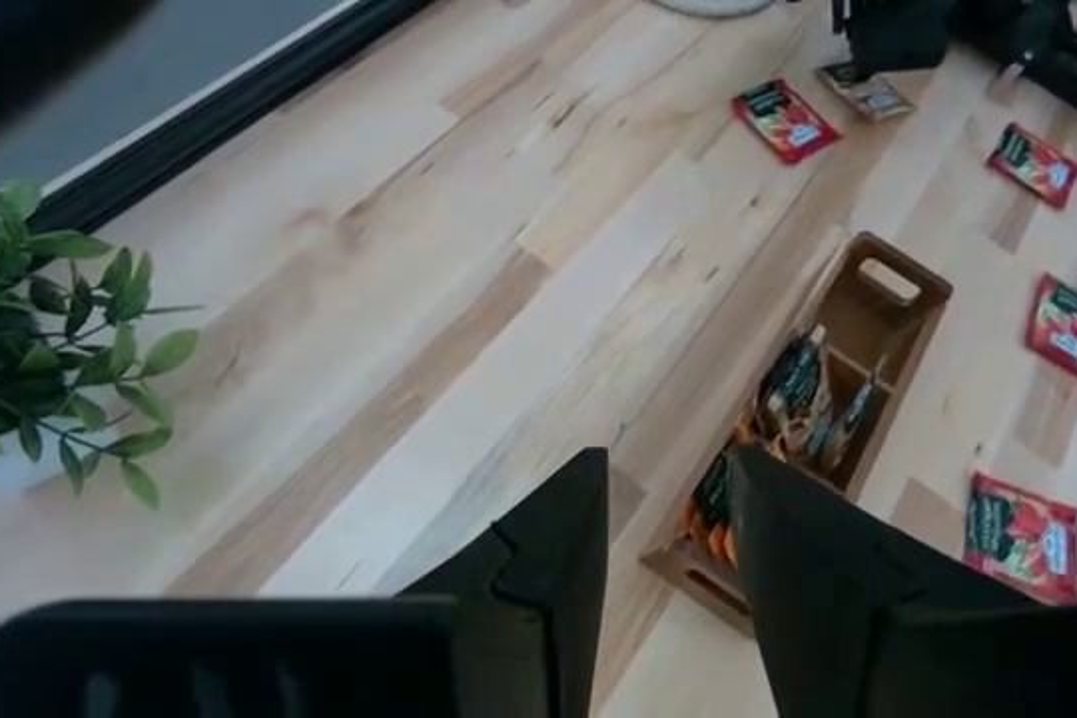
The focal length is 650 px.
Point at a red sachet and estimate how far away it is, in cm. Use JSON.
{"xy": [1020, 527], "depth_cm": 41.1}
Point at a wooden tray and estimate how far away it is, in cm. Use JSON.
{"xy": [878, 310], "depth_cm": 44.2}
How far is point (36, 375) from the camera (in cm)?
25.6
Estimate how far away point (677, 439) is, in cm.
39.5
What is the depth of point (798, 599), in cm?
7.6
